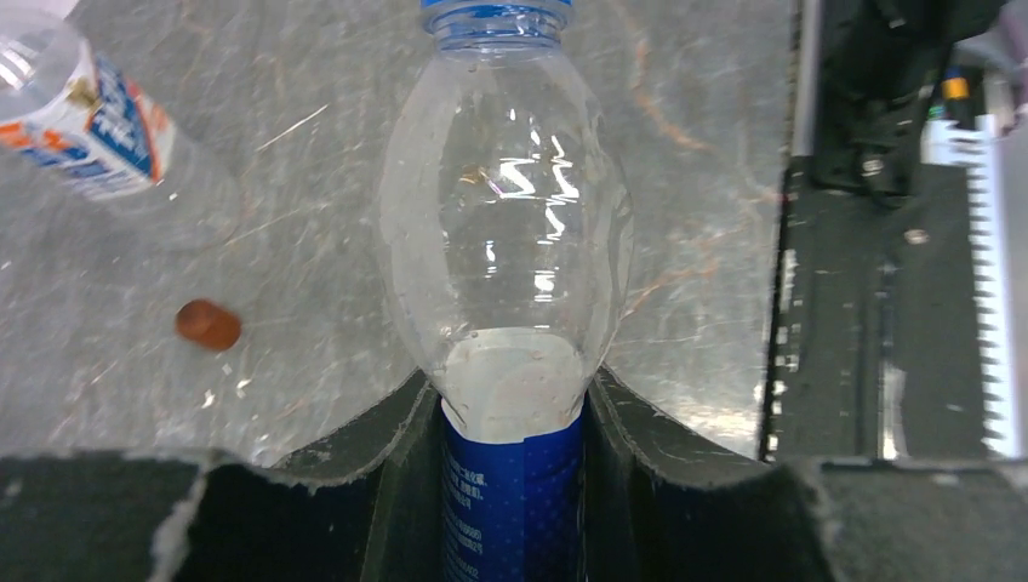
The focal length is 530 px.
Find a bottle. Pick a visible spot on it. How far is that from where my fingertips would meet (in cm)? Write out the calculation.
Where the fingertips would meet: pixel (515, 358), depth: about 14.9 cm
Bottle: pixel (84, 124), depth: about 28.2 cm
Ahead = object depth - fingertip depth = 28.2 - 14.9 = 13.3 cm
Right of the fingertips: about -23.6 cm
Down from the fingertips: about -11.0 cm
Distance = sqrt(ahead^2 + right^2 + down^2) = sqrt(13.3^2 + (-23.6)^2 + (-11.0)^2) = 29.2 cm
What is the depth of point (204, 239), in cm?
39.5
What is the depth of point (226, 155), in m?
0.436
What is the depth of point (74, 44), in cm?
28.0
